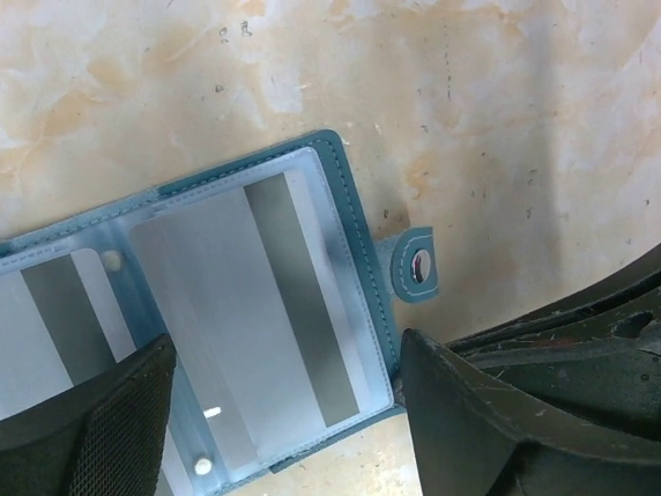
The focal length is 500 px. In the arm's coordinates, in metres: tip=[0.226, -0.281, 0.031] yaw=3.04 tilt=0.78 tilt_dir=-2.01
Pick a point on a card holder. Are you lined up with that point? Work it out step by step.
Card holder: at (227, 260)
Spot straight below the gripper: (278, 331)
Error right in the image: about -0.016 m
Error up in the image: about 0.023 m
Image right, in the arm's axes = (cos(yaw), sin(yaw)) = (cos(3.04), sin(3.04)) = (-0.995, 0.101)
Image up, in the arm's axes = (-sin(yaw), cos(yaw)) = (-0.101, -0.995)
Move = error right * image right + error up * image up = -0.016 * (-0.995, 0.101) + 0.023 * (-0.101, -0.995) = (0.014, -0.025) m
Goal = tip + move = (0.226, -0.281) + (0.014, -0.025) = (0.240, -0.306) m
Length of the move = sqrt(0.014^2 + (-0.025)^2) = 0.029 m
Lined up (within 0.02 m)? 0.029 >= 0.02, so no
